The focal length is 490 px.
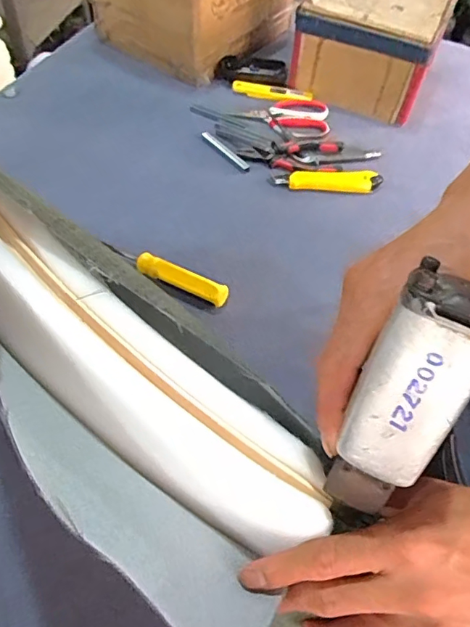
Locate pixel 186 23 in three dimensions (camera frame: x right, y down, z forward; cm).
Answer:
(-7.7, -45.9, 83.0)

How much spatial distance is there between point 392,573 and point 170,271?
42.0cm

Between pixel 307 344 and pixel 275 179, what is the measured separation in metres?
0.268

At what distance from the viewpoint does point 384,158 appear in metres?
0.768

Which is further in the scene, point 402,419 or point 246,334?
point 246,334

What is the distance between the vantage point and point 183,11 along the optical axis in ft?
2.671

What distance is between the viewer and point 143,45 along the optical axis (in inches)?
35.22

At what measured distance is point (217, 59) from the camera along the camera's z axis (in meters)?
0.866

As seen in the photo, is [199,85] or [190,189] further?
[199,85]

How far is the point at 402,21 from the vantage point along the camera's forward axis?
784 millimetres

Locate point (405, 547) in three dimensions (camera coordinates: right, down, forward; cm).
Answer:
(8.1, 11.0, 21.8)

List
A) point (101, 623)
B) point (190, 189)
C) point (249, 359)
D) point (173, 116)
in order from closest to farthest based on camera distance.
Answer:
point (101, 623) → point (249, 359) → point (190, 189) → point (173, 116)

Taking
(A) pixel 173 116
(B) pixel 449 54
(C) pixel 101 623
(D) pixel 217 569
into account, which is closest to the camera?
(D) pixel 217 569

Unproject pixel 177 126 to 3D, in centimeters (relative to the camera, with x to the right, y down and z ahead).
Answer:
(-9.0, -29.0, 80.2)

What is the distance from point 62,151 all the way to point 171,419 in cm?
60.6

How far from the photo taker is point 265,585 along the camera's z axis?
24.2 centimetres

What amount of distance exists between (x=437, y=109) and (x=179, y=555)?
89.8cm

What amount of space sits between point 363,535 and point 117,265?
0.704ft

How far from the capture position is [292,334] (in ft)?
1.891

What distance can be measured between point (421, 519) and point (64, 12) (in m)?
2.197

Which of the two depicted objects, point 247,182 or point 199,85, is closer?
point 247,182

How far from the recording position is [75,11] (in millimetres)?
1991

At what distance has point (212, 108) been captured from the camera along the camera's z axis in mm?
830
